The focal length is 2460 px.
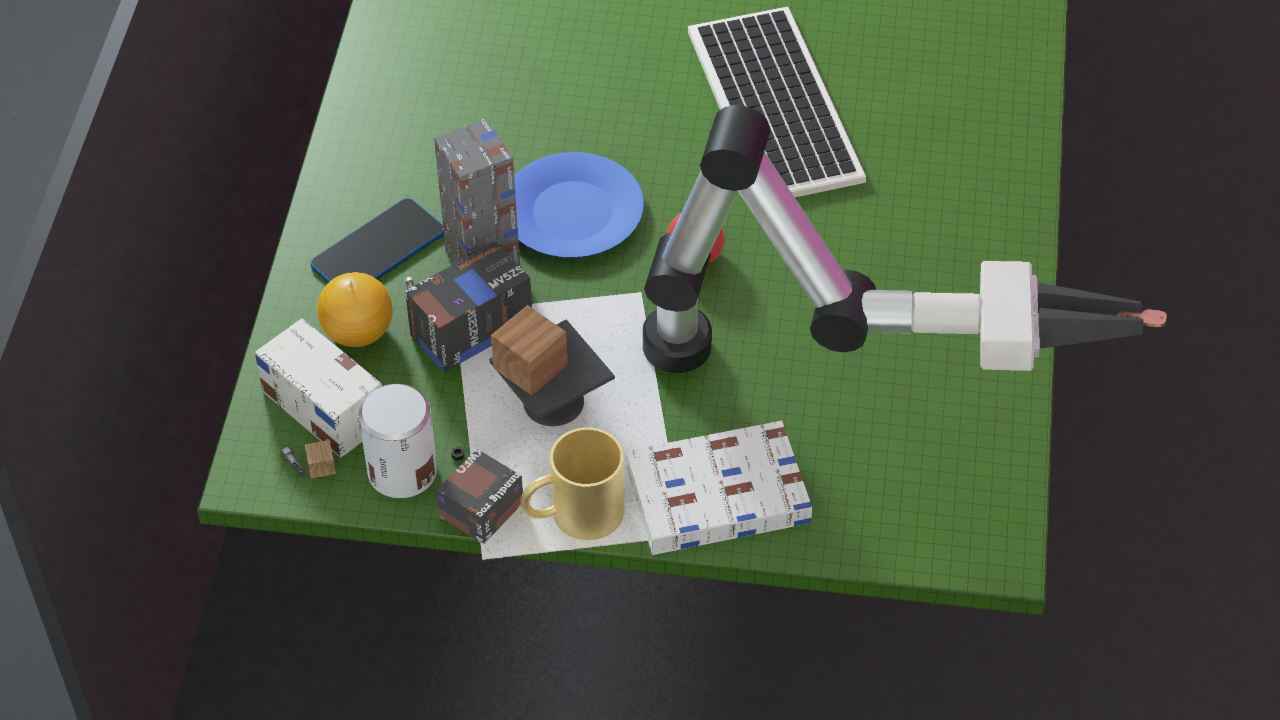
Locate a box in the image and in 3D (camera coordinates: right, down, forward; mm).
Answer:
(480, 496), at (-165, 141, 2544)

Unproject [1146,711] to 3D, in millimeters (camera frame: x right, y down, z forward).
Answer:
(683, 474, 3318)

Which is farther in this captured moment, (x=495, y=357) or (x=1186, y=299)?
(x=1186, y=299)

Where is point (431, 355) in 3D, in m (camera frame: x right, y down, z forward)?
(-0.230, -0.005, 2.715)

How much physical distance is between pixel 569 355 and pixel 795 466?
10.68 inches

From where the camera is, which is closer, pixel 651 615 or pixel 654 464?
pixel 654 464

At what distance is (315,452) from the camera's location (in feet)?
8.564

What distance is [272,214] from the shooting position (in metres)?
3.596

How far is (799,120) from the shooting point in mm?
2929

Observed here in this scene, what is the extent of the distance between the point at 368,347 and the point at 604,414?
0.280m

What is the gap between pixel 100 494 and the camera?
290.5cm

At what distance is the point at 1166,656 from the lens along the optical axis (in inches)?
132.77

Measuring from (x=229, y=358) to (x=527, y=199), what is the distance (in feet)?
2.447

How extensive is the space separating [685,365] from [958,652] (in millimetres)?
881

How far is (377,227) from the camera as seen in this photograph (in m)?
2.837

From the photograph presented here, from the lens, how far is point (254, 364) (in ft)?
8.927

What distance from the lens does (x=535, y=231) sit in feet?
9.287

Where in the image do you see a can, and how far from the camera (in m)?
[398,440], 2.522 m

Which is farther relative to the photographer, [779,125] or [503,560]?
[503,560]
